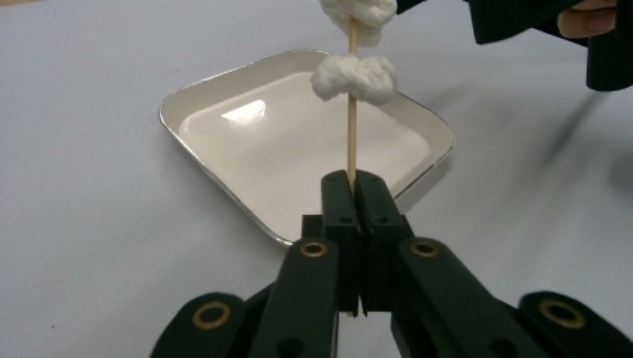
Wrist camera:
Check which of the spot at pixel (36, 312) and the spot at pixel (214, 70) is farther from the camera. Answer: the spot at pixel (214, 70)
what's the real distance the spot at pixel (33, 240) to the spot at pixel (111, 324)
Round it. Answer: 6 cm
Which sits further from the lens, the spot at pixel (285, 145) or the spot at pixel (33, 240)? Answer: the spot at pixel (285, 145)
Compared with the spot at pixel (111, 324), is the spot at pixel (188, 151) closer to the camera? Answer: nope
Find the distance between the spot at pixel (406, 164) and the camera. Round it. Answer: 21 cm
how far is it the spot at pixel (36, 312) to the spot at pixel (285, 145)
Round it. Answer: 15 cm
